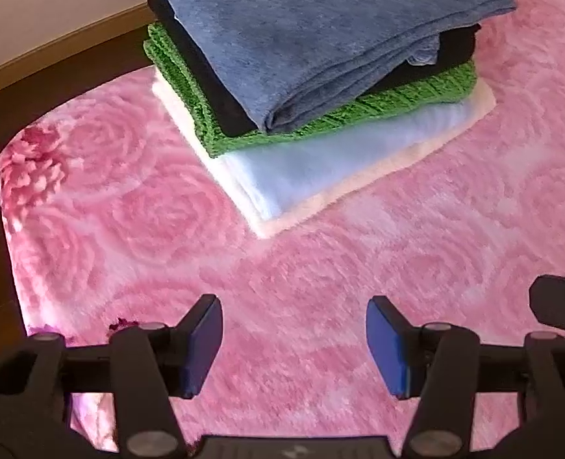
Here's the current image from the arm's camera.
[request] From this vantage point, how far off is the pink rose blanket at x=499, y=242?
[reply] 0.476m.
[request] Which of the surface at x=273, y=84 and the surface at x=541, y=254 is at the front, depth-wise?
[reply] The surface at x=273, y=84.
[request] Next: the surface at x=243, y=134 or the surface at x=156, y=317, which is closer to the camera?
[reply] The surface at x=243, y=134.
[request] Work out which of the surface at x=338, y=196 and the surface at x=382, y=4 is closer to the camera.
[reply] The surface at x=382, y=4.
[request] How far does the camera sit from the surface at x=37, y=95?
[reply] 1.297m.
